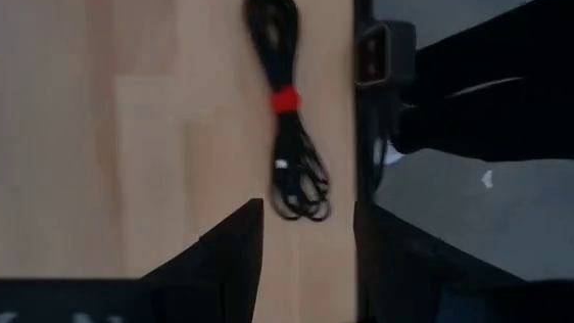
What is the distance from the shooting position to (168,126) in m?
0.263

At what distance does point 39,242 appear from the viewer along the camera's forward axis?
24.3 centimetres

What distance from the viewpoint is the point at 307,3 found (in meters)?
0.287

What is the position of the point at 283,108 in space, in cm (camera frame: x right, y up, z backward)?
(-0.3, 4.4, -27.5)

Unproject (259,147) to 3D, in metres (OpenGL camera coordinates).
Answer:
(-0.023, 0.012, -0.286)

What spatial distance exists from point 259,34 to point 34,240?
9.20 inches

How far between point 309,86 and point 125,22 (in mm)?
155

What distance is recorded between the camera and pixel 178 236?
0.272 metres

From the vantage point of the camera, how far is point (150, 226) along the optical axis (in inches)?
10.43

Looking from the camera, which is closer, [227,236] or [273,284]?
[227,236]

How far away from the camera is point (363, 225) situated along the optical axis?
0.311ft

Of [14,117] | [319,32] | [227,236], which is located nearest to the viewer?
[227,236]

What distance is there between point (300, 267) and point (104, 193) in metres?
0.178

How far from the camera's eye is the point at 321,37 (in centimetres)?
29.3

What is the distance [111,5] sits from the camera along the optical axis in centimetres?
24.4

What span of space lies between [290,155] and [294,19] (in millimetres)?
113

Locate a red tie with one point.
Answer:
[283,101]

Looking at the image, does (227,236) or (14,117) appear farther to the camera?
(14,117)
